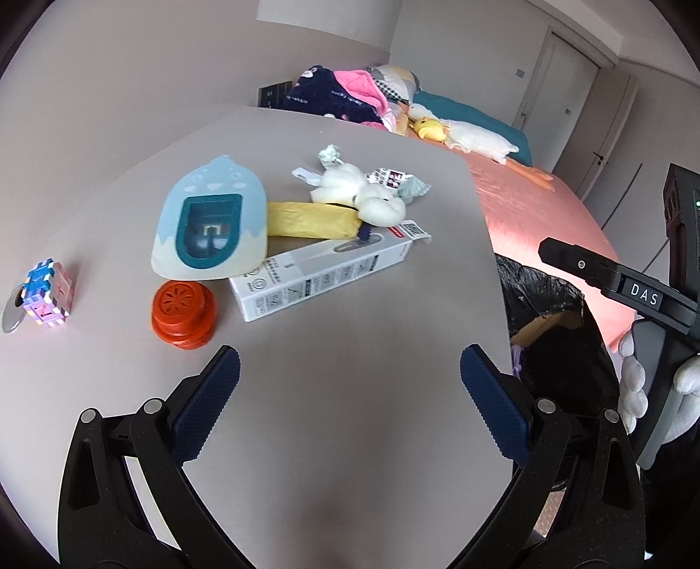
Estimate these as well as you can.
Could you work out the distance between the spot at 522,175 and the spot at 439,86? (in centimetres) Return JSON. Answer: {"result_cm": 160.4}
Along the viewing direction, how far away is the spot at 522,404? (in centimetres) Return JSON. Answer: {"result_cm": 6.4}
camera to the spot at 300,493 longer than camera to the spot at 264,80? Return JSON. Answer: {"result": false}
The spot at 518,211 or the spot at 439,86, which one's closer? Return JSON. Answer: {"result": "spot at 518,211"}
Distance between the spot at 131,316 and the spot at 518,211 please
(in centimetres) Return JSON. Answer: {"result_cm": 132.5}
Camera distance of the spot at 131,316? (in centimetres) Return JSON. Answer: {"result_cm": 14.7}
Find the depth of the spot at 522,175. (in centimetres) Return JSON. Answer: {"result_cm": 141.7}
